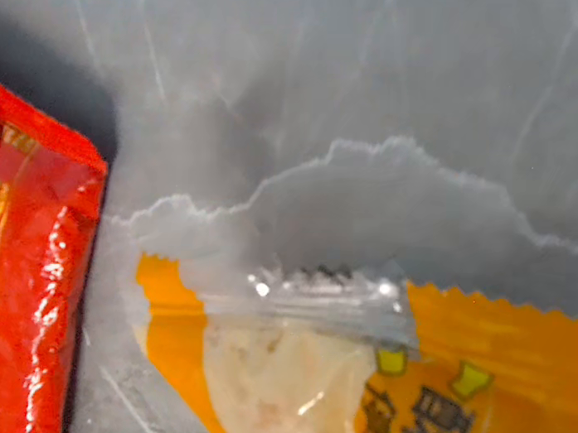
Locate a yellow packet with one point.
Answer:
(463, 425)

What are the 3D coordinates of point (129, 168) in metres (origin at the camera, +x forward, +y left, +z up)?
(0.130, 0.032, 0.009)

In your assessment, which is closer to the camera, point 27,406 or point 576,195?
point 576,195

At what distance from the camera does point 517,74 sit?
74 millimetres

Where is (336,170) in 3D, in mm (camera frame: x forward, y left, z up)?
(96, -9, 7)

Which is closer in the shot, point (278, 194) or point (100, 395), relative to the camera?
point (278, 194)

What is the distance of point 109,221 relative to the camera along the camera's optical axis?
13.8 cm

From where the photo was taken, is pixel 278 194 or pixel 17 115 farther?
pixel 17 115

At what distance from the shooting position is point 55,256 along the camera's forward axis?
0.445ft

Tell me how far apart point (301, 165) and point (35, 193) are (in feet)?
0.208

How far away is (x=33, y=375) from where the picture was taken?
0.147 m

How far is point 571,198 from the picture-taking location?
0.072 metres

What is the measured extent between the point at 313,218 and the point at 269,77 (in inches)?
0.95

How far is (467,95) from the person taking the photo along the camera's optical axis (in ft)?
0.260

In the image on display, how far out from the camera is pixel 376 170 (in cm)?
9.1

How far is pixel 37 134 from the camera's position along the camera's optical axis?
13.3cm

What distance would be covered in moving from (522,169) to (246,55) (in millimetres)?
52
